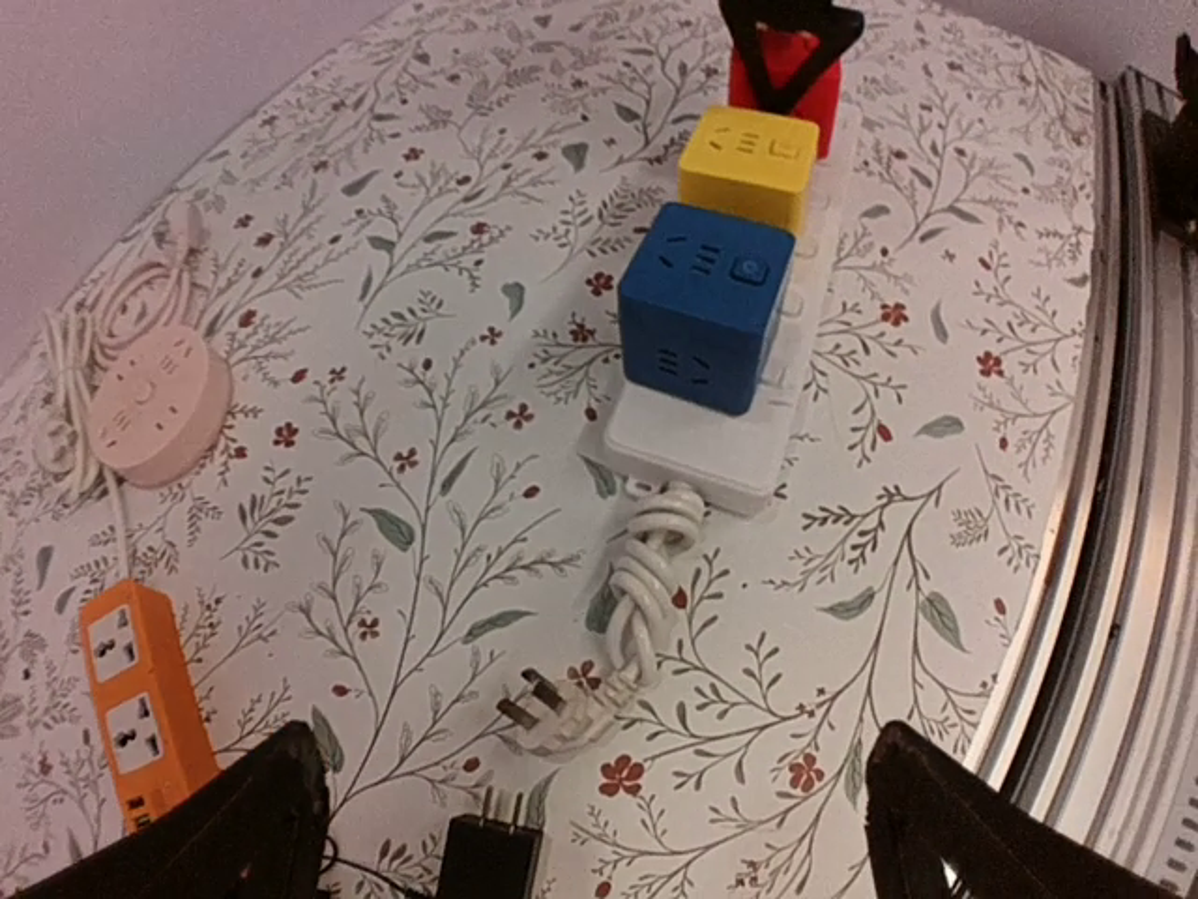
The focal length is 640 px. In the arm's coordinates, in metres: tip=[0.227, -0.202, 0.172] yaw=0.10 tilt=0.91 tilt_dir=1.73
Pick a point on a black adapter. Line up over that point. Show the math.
Black adapter: pixel (489, 856)
Spot straight below the gripper: (625, 754)
Offset right in the image: about -0.052 m
Offset up in the image: about -0.043 m
Image right, in the arm's axes = (cos(yaw), sin(yaw)) = (cos(0.10), sin(0.10)) = (0.995, 0.100)
Image up, in the arm's axes = (-sin(yaw), cos(yaw)) = (-0.100, 0.995)
Move = offset right * image right + offset up * image up = -0.052 * (0.995, 0.100) + (-0.043) * (-0.100, 0.995) = (-0.047, -0.048) m
Goal = tip + move = (0.227, -0.202) + (-0.047, -0.048) = (0.180, -0.250) m
Length of the move = sqrt((-0.047)^2 + (-0.048)^2) = 0.067 m
Already lined up (within 0.02 m)? 0.067 >= 0.02, so no
